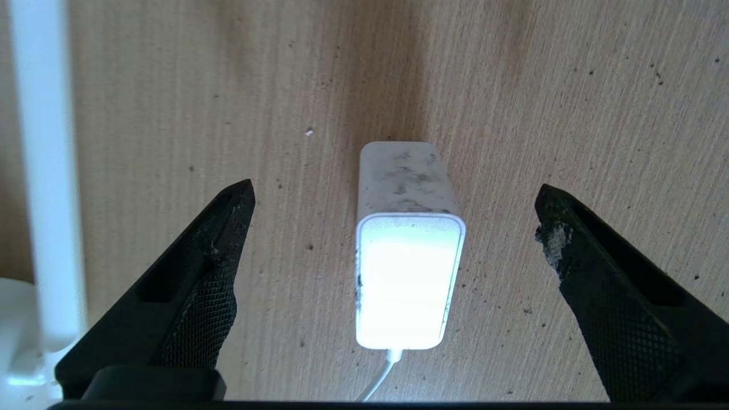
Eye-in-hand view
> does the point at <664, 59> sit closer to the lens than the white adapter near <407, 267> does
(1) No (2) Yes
(1) No
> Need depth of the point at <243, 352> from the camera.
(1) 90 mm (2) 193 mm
(2) 193 mm
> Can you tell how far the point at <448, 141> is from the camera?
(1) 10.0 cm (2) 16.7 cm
(2) 16.7 cm
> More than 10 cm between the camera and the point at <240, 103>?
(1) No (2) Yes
(2) Yes
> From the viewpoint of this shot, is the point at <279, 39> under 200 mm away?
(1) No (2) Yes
(2) Yes
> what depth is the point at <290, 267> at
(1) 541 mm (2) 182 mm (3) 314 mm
(2) 182 mm
